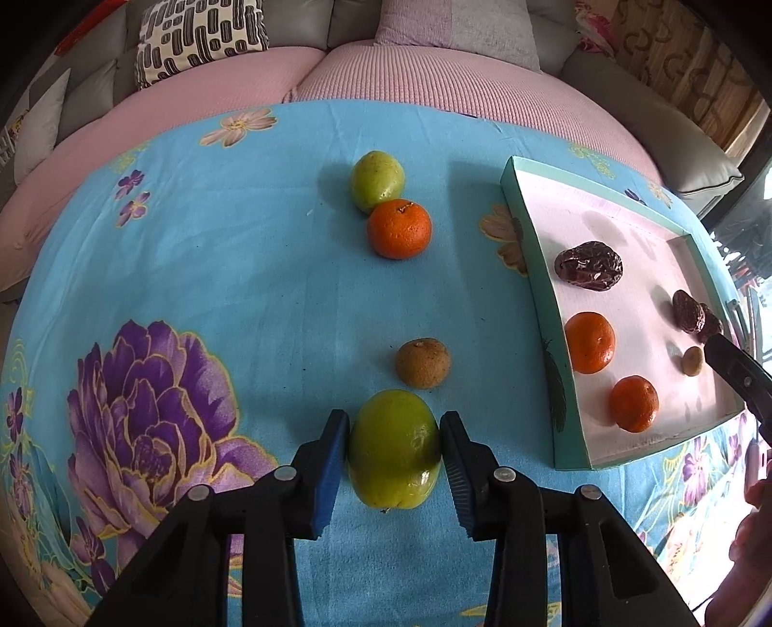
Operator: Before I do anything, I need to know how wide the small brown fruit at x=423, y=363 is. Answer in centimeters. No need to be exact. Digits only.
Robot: 3
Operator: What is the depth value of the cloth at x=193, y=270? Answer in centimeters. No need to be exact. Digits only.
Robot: 16
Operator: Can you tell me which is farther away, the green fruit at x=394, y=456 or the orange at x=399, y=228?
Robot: orange
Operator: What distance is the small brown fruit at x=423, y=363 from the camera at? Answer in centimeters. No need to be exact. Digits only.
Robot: 13
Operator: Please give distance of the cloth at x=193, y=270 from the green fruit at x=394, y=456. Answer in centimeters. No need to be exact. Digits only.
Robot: 17
